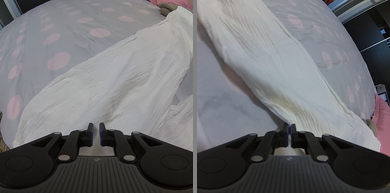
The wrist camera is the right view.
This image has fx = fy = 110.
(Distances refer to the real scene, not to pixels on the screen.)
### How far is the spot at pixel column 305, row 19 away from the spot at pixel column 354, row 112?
Straight line: 427 millimeters.

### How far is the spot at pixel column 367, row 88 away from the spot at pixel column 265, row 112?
Straight line: 864 millimeters.

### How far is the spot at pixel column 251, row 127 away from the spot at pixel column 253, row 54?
Straight line: 111 millimeters.

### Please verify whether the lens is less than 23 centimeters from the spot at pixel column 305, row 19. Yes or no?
No.

